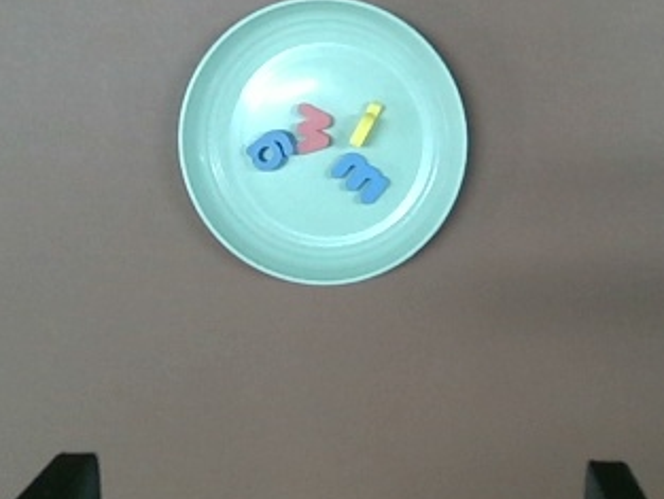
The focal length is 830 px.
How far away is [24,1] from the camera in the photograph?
1.931 feet

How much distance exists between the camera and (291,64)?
577mm

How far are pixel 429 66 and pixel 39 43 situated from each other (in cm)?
27.9

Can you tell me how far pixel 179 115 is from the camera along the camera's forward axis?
596 millimetres

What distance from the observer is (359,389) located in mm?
624

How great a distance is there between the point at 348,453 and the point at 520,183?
24.0 cm

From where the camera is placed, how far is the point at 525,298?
60.1cm

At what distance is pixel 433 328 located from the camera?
0.61 m

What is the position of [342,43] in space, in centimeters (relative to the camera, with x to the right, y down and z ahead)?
(0.8, -14.5, 56.9)

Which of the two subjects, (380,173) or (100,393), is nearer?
(380,173)

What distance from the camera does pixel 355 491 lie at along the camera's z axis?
25.20 inches

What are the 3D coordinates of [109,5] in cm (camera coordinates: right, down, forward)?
(-15.7, -17.3, 58.4)

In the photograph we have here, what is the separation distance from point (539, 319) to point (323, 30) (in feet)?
0.86

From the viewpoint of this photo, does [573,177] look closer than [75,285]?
Yes

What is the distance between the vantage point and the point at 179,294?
0.62 m

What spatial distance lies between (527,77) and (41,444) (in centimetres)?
45.5

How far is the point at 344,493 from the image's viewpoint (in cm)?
64.1

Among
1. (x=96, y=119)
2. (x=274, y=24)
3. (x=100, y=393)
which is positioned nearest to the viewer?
(x=274, y=24)

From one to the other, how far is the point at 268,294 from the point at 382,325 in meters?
0.09

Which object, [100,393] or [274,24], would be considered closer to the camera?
[274,24]

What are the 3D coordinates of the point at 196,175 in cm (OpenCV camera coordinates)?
(-9.4, -5.3, 58.1)

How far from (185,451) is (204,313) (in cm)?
10.9

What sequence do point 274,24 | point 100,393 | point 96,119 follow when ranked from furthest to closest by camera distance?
point 100,393, point 96,119, point 274,24
